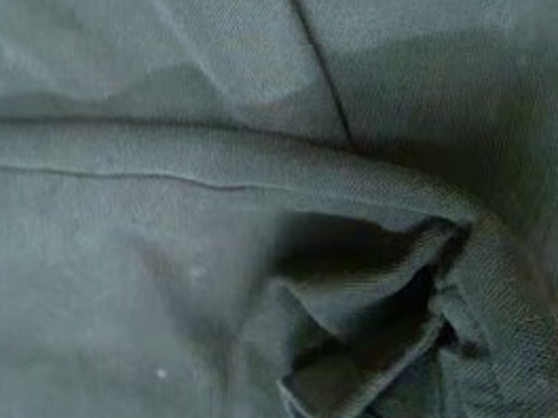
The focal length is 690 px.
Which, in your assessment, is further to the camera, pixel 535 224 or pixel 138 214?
pixel 138 214

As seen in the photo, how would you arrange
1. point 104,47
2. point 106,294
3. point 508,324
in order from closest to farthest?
point 508,324, point 104,47, point 106,294

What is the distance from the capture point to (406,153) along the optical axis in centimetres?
19.2

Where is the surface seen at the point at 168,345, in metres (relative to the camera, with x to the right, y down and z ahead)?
(-0.037, 0.045, 0.229)

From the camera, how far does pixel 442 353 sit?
0.19 metres

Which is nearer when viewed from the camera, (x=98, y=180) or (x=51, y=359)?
(x=98, y=180)

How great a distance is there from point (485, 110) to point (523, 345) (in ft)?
0.20

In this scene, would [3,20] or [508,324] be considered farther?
[3,20]

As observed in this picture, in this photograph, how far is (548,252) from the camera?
0.621 ft

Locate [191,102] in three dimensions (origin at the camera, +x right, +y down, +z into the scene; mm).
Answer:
(-26, -32, 200)

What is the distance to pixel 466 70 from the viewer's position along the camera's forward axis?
0.18 metres

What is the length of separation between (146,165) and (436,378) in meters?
0.10

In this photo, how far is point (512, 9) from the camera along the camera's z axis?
0.563ft

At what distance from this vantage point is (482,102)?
18.2cm

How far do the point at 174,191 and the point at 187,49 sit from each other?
0.141 feet

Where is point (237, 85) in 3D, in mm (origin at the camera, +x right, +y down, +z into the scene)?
(-12, -35, 193)

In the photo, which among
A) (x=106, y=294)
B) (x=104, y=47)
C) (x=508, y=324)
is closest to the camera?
(x=508, y=324)

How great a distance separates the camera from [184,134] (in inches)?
7.89

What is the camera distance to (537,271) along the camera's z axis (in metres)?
0.19

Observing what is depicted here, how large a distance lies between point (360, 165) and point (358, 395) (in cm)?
6.4

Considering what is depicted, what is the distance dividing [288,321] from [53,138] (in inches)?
3.63

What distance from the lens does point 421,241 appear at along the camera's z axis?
0.19 metres

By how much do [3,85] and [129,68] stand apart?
0.04m
